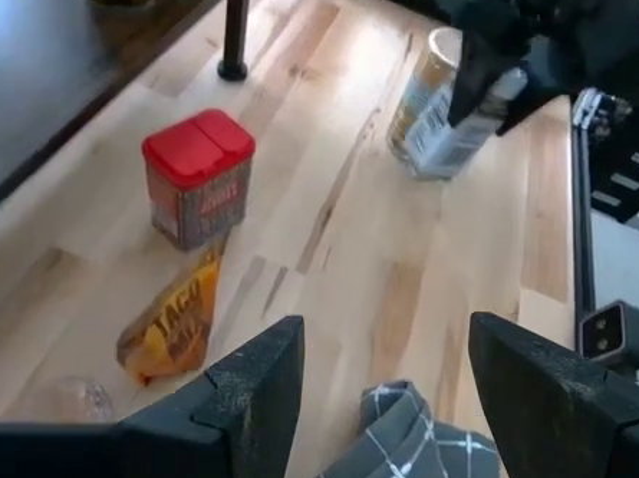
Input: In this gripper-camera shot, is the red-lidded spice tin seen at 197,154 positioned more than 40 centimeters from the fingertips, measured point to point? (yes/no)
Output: no
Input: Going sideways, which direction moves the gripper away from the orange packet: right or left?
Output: right
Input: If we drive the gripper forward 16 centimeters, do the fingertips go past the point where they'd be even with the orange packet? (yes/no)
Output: yes
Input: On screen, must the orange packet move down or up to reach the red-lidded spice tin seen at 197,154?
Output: up
